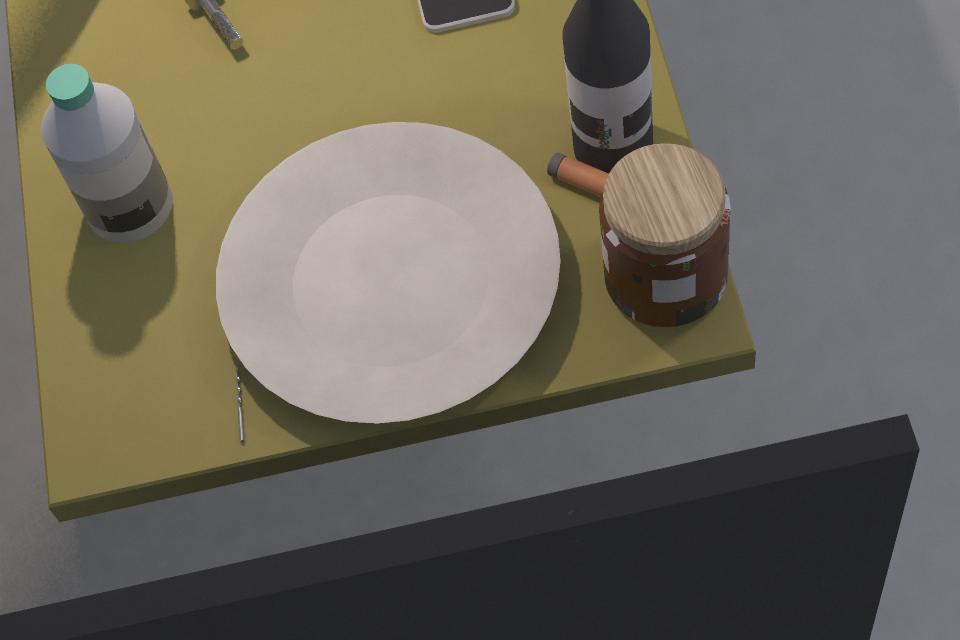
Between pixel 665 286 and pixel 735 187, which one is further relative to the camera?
pixel 735 187

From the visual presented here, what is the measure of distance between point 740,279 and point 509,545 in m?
1.17

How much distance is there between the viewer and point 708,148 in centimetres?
211.5

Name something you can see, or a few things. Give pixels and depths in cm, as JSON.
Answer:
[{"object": "bolt", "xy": [218, 20], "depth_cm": 145.3}, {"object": "plate", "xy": [387, 272], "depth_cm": 134.4}]

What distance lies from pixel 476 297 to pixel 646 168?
0.557 ft

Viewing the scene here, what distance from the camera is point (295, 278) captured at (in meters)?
1.35

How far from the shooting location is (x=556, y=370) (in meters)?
1.30

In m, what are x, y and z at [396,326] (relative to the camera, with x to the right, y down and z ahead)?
(-0.060, 0.005, 1.322)

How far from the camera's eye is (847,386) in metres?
1.95

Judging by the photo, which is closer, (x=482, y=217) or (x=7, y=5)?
(x=482, y=217)

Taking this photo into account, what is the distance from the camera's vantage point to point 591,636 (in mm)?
1045

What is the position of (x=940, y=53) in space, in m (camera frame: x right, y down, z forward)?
(0.538, -0.311, 2.145)

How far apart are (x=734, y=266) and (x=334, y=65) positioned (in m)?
0.73

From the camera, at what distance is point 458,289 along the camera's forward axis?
1.33 metres

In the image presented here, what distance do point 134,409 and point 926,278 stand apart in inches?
39.94

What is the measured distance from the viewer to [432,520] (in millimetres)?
909

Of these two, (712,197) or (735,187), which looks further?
(735,187)

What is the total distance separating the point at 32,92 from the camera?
1461 mm
